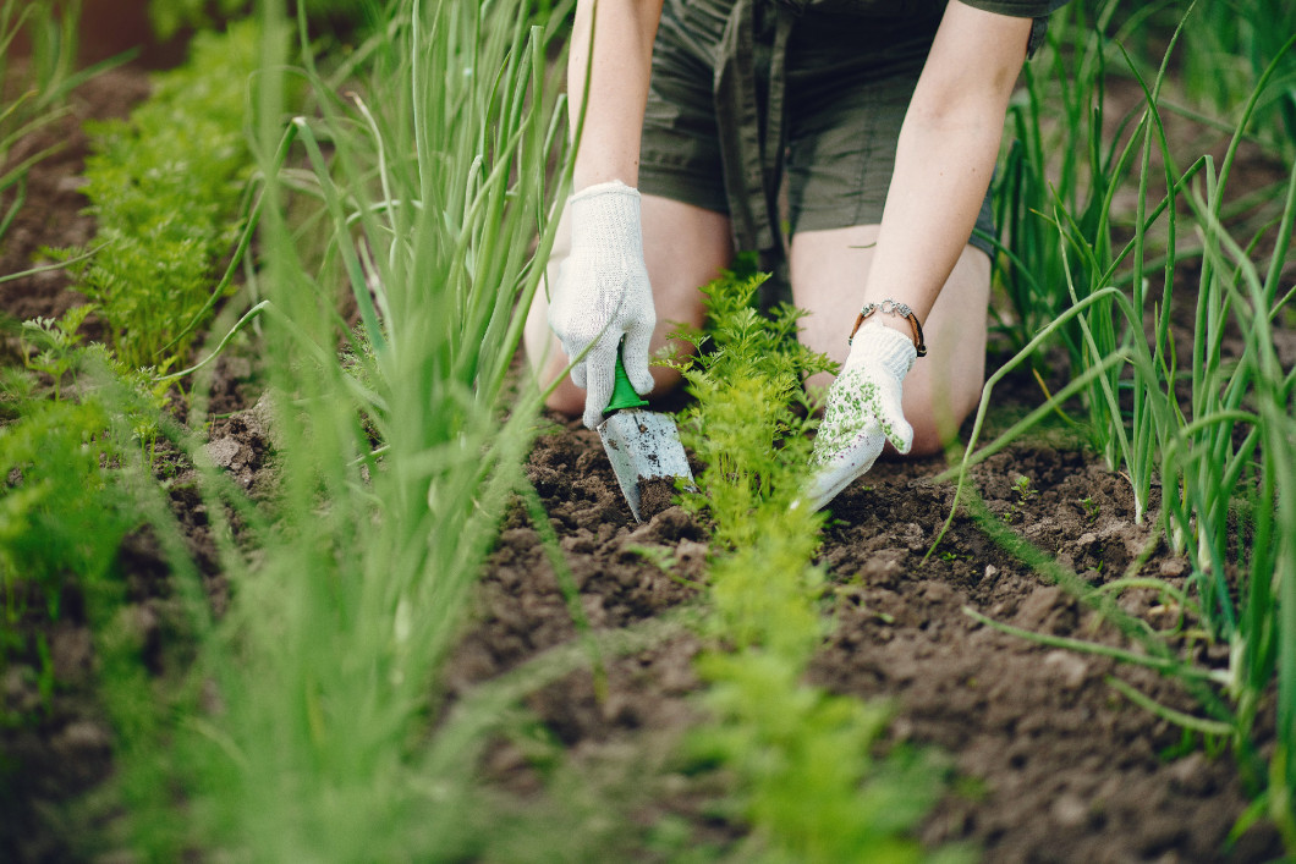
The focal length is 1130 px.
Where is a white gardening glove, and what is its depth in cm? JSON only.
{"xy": [604, 295], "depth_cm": 84.6}
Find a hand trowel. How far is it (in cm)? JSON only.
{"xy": [640, 444], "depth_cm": 80.7}
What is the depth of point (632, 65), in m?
0.897
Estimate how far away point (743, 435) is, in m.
0.695
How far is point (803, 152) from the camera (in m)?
1.081
